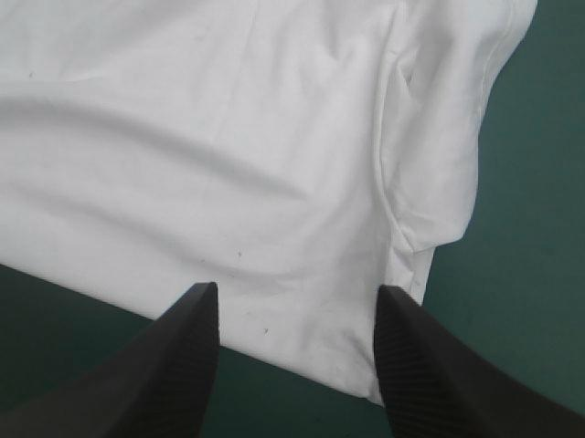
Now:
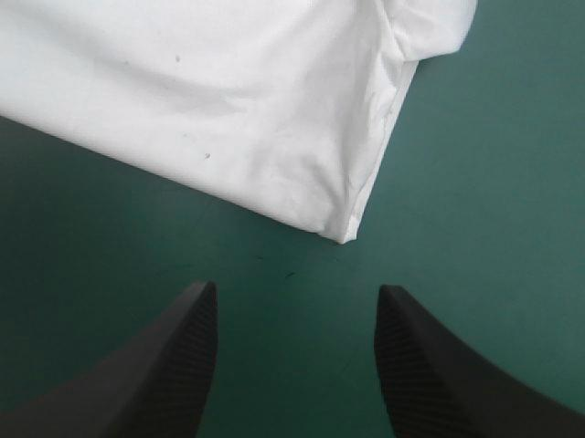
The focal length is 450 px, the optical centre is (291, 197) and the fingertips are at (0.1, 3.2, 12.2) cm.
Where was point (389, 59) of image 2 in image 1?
[401, 252]
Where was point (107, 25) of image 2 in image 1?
[188, 233]
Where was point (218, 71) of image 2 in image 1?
[270, 260]
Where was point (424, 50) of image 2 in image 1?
[430, 242]
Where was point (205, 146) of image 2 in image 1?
[264, 322]
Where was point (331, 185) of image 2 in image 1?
[368, 356]
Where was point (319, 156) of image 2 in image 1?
[356, 330]
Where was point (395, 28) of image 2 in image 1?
[402, 227]
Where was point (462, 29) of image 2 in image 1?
[462, 221]
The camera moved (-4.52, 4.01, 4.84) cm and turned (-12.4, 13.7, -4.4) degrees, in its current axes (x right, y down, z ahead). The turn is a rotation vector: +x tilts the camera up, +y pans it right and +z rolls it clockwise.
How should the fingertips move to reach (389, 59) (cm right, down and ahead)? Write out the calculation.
Same point in image 1: (401, 252)
Lens distortion: small
Corrected for the turn = (401, 252) rotated by (12.4, -13.7, 4.4) degrees = (290, 158)
Shift in x = 290 − 389 = -99 px
Pixels from centre = 290 − 291 = -1 px
Depth = (focal length × move right − pixels from centre × move ahead) ÷ shift = (450 × (-4.52) − (-1) × 4.84) ÷ (-99) = (-2034 − (-4.84)) ÷ (-99) = -2029.16 ÷ (-99) = 20.5 cm
Right of the camera = (x − centre x) × depth ÷ focal length = (389 − 291) × 20.5 ÷ 450 = 4.5 cm
Down from the camera = (y − centre y) × depth ÷ focal length = (59 − 197) × 20.5 ÷ 450 = -6.3 cm
Offset = (right, down, depth) − fingertips = (4.5, -6.3, 20.5) − (0.1, 3.2, 12.2) = (4.4, -9.5, 8.3) cm
Would the fingertips close on that exact spot? no
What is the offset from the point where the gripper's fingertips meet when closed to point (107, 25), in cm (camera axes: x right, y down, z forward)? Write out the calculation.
Same point in image 1: (188, 233)
Lens distortion: small
Corrected for the turn = (188, 233) rotated by (12.4, -13.7, 4.4) degrees = (65, 120)
Shift in y = 120 − 25 = 95 px
Pixels from centre = 120 − 197 = -77 px
Depth = (focal length × move down − pixels from centre × move ahead) ÷ shift = (450 × 4.01 − (-77) × 4.84) ÷ 95 = (1804.5 − (-372.68)) ÷ 95 = 2177.18 ÷ 95 = 22.9 cm
Right of the camera = (x − centre x) × depth ÷ focal length = (107 − 291) × 22.9 ÷ 450 = -9.4 cm
Down from the camera = (y − centre y) × depth ÷ focal length = (25 − 197) × 22.9 ÷ 450 = -8.8 cm
Offset = (right, down, depth) − fingertips = (-9.4, -8.8, 22.9) − (0.1, 3.2, 12.2) = (-9.5, -12.0, 10.7) cm
Would the fingertips close on that exact spot? no
